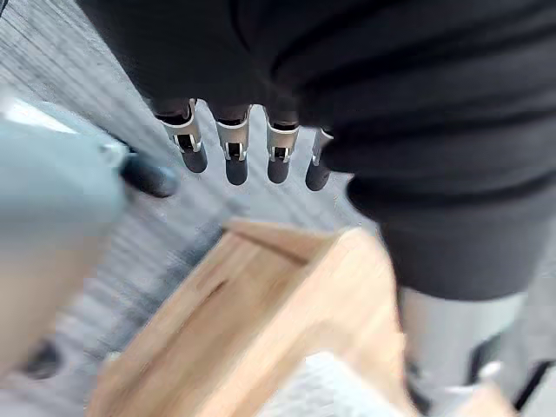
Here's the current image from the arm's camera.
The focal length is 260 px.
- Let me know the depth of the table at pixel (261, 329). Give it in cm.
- Approximately 21.7cm.
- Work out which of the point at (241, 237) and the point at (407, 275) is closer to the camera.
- The point at (407, 275) sits closer.
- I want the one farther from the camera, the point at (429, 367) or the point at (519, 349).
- The point at (519, 349) is the farther one.
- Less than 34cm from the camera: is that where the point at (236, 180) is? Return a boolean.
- true
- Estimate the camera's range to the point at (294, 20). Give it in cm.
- 5.0cm from the camera.
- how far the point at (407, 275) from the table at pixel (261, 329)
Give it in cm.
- Somewhere around 17.0cm.
